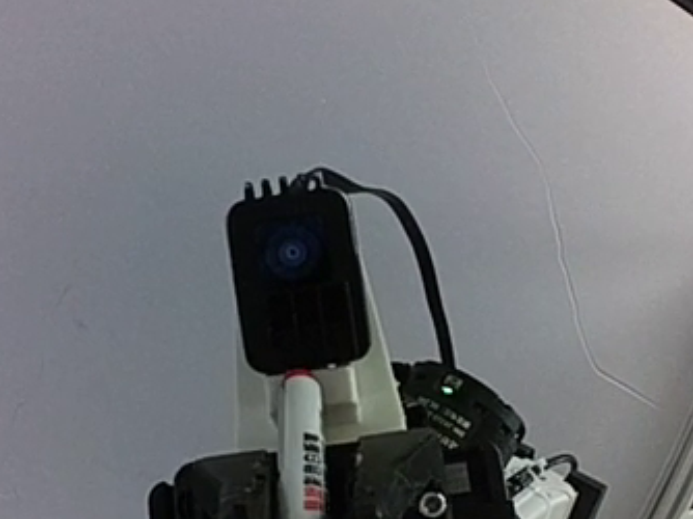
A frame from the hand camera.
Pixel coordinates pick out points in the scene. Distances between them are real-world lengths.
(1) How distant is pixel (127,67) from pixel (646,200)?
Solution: 21.0 inches
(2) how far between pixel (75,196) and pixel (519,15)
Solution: 18.4 inches
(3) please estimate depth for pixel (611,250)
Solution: 27.3 inches
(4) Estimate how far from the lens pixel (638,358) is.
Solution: 27.5 inches
